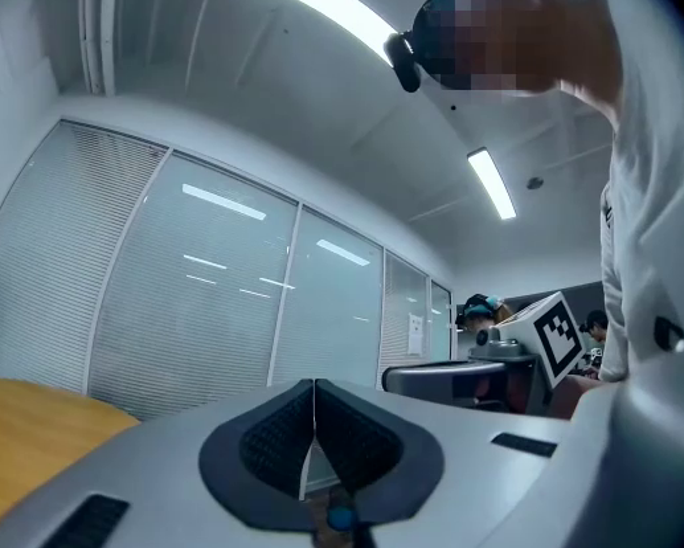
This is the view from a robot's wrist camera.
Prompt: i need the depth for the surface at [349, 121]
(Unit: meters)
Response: Maybe 1.987 m.

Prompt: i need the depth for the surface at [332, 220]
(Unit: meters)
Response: Maybe 1.812 m.

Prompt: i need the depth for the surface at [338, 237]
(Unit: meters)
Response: Maybe 1.820 m.

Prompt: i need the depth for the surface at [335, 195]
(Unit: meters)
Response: Maybe 1.958 m.

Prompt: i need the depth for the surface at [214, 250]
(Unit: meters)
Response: Maybe 1.106 m.

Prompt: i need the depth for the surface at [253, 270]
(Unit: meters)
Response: Maybe 1.250 m.

